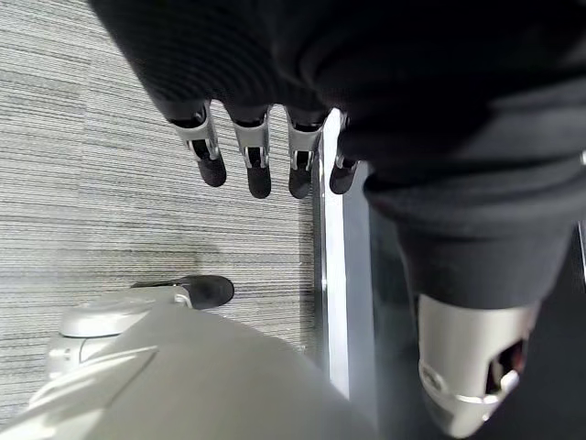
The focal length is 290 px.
Query: Give me the depth of pixel [92, 109]. Use m. Just the number.
Result: 0.500
Query: Camera distance of pixel [415, 239]? Use m. Just the number.
Result: 0.064
Query: What distance is pixel [33, 51] from the camera at? Use m. Just the number.
Result: 0.478
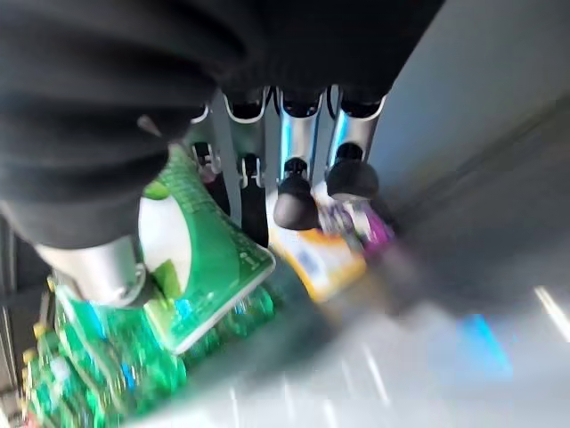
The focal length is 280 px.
Query: Give me the depth of pixel [499, 358]. Use m. Just the number.
Result: 0.119
Query: Camera distance of pixel [299, 55]? Use m. Just the number.
Result: 0.061
Query: What distance is pixel [351, 75] from the camera at? Use m. Just the number.
Result: 0.068
